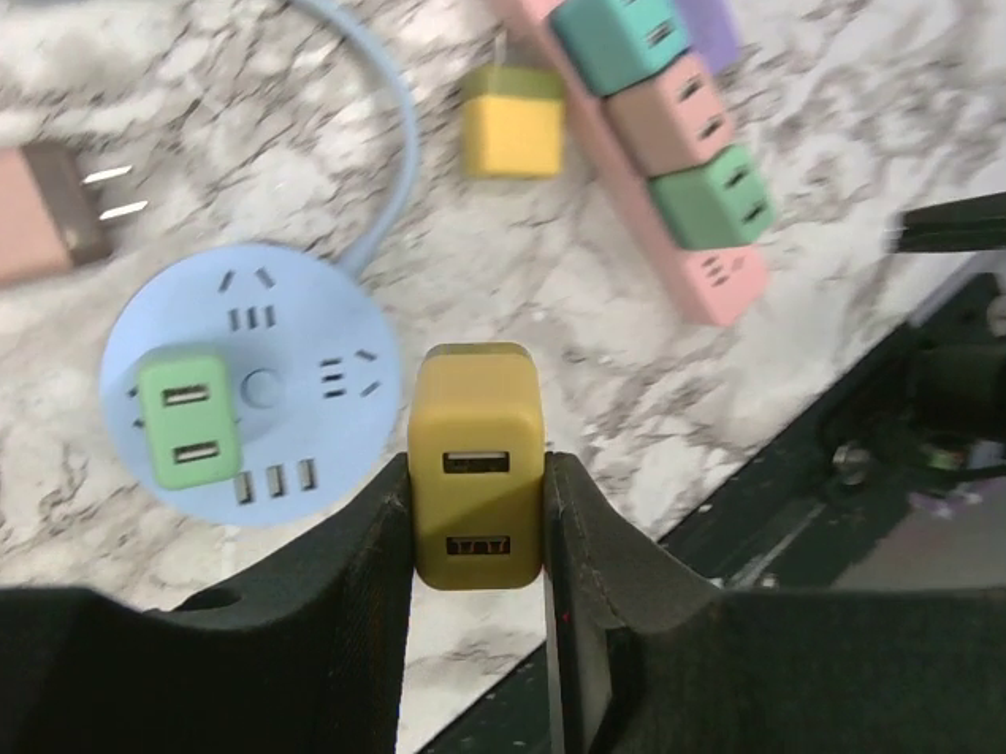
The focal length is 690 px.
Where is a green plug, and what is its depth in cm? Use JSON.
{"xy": [181, 380], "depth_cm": 20.4}
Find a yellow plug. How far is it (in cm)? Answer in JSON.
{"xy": [474, 422], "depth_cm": 12.8}
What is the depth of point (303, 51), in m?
0.275
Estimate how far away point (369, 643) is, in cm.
8.0
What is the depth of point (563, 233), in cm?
33.9
